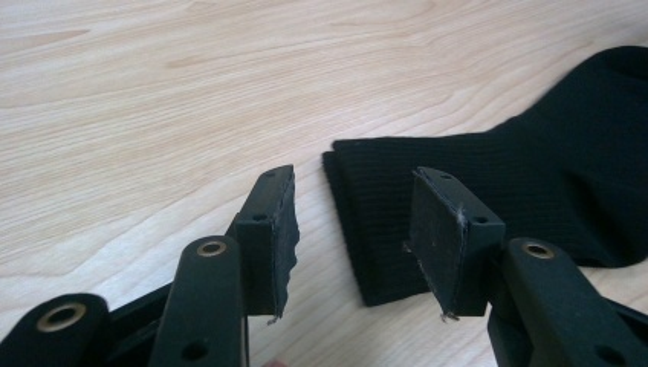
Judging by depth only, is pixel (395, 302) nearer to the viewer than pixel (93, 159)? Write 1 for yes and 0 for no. 1
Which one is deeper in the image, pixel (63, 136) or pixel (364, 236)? Pixel (63, 136).
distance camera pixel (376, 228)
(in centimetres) Roughly 14.2 cm.
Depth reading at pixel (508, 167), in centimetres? Roughly 17.9 cm.
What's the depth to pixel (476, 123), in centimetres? 20.0 cm from the camera.
